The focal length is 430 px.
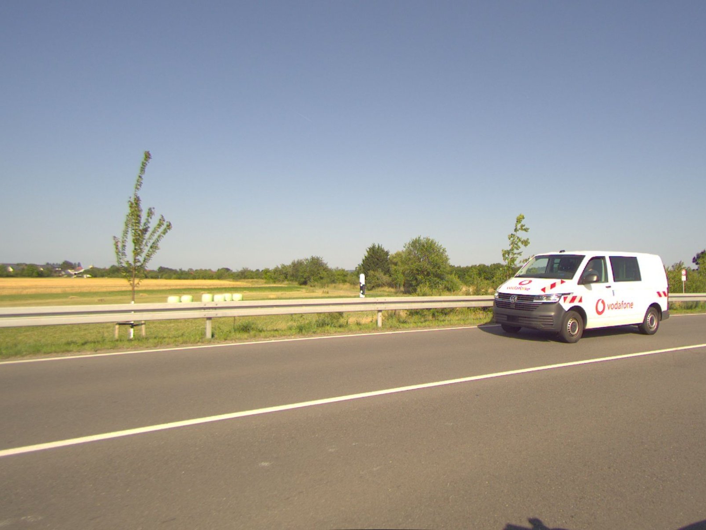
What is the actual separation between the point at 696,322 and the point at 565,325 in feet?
15.4

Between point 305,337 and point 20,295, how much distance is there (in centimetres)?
6709

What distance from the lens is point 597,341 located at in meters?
8.70

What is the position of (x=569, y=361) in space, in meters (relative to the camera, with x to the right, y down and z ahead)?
(3.50, 1.50, 6.76)

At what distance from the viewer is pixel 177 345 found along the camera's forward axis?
7977mm

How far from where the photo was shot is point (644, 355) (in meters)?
7.32

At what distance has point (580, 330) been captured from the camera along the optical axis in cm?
991

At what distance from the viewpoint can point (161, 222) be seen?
12.8 meters

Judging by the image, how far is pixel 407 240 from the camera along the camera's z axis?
7673 cm

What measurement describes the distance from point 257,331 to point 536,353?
5.54 m

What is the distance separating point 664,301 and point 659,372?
20.0ft

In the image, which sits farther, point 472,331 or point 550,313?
point 472,331

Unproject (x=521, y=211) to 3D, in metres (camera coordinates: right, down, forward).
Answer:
(8.13, -2.45, 20.34)

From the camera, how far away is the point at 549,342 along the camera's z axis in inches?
334

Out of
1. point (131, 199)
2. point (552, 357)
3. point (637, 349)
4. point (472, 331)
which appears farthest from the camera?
point (131, 199)

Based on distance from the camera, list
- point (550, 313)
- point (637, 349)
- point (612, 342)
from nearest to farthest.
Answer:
point (637, 349) < point (612, 342) < point (550, 313)

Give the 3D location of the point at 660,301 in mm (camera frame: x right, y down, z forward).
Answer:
(7719, 874, 10370)

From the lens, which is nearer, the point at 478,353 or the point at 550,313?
the point at 478,353

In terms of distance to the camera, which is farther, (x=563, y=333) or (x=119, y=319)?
(x=563, y=333)

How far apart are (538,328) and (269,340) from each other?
20.9 ft

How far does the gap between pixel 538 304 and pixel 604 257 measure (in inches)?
73.8

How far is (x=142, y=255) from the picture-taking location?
494 inches

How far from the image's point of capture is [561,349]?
7.73 m
